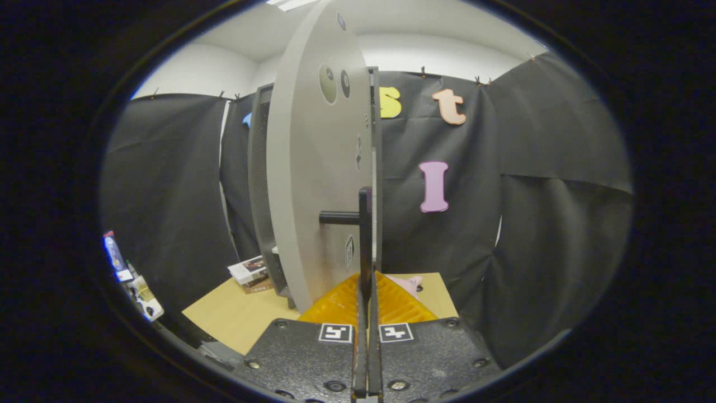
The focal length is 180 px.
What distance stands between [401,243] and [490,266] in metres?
0.662

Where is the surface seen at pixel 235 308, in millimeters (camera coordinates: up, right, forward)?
(-530, -566, 495)

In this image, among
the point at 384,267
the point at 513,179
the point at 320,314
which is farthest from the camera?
the point at 384,267

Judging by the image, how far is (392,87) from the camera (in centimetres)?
90.7

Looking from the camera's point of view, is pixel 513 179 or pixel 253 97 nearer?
pixel 513 179

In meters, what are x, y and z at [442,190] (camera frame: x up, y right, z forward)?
(0.084, 0.448, 0.945)

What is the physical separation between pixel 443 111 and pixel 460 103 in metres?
0.156

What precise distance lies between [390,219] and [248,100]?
1450 millimetres

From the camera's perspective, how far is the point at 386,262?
1.083 metres

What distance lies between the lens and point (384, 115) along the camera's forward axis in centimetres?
94.5

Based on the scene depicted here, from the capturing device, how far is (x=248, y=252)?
102.6 centimetres

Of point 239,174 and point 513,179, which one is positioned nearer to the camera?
point 513,179

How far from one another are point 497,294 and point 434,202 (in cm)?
82.4

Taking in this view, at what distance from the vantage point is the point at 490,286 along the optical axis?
83.8 centimetres

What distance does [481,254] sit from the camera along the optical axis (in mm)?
937

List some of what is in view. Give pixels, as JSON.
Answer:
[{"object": "tan worktop", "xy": [235, 316]}, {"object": "shoe cabinet door", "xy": [313, 184]}]

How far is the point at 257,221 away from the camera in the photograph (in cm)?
49.1

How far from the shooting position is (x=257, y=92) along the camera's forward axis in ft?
1.311
